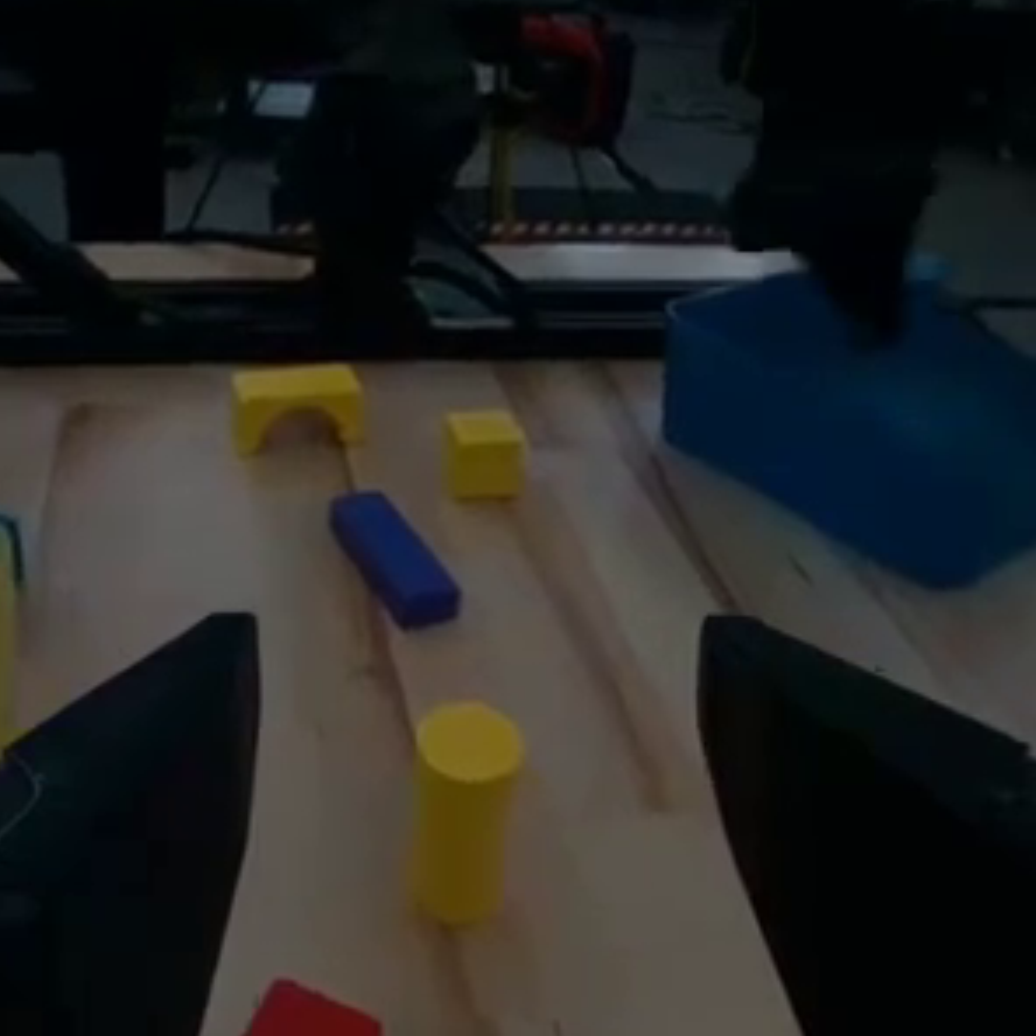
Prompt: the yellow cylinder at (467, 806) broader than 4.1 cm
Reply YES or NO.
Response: NO

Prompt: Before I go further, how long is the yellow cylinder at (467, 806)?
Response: ~6.7 cm

